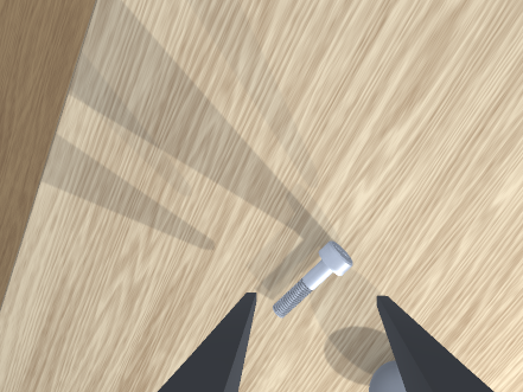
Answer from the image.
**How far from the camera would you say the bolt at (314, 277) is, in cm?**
The camera is 17.9cm from the bolt at (314, 277).

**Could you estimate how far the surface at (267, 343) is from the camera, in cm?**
The camera is 21.1cm from the surface at (267, 343).

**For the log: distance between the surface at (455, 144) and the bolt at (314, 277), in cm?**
10.6cm or so.

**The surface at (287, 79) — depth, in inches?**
The camera is 6.5in from the surface at (287, 79).

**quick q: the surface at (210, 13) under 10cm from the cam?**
no

